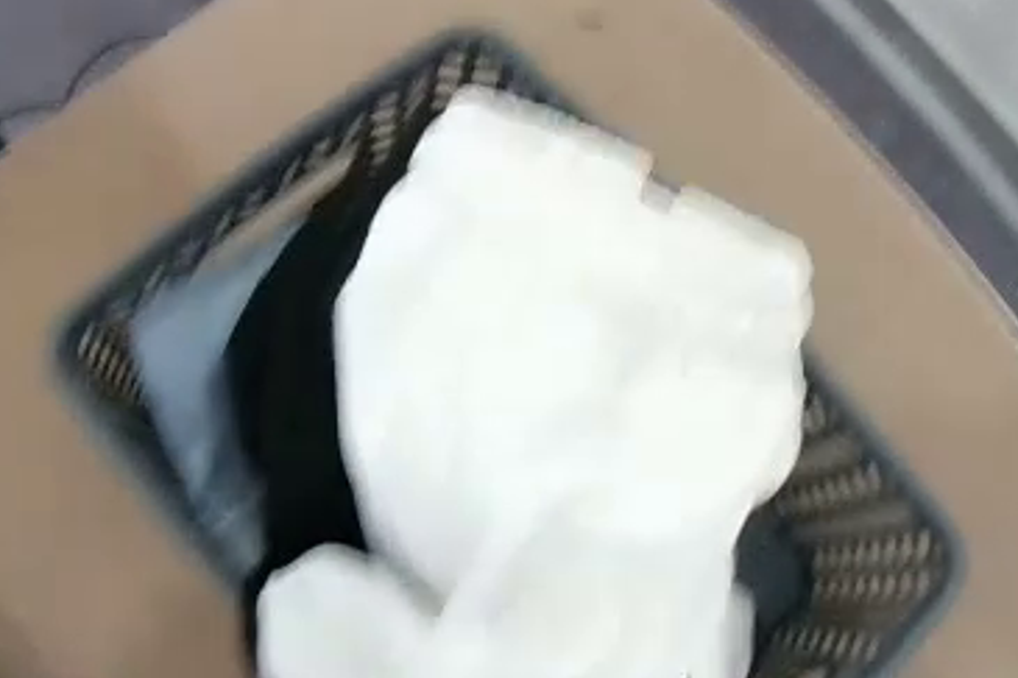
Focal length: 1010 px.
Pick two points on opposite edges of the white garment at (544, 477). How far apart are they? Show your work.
Physical span ≈ 11.7 cm
Opposite edges: (340, 424), (737, 528)
Span in the image = √((737 - 340)² + (528 - 424)²) = 410 px
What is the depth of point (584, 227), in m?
0.252
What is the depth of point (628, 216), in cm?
25.2
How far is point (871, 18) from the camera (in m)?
1.530
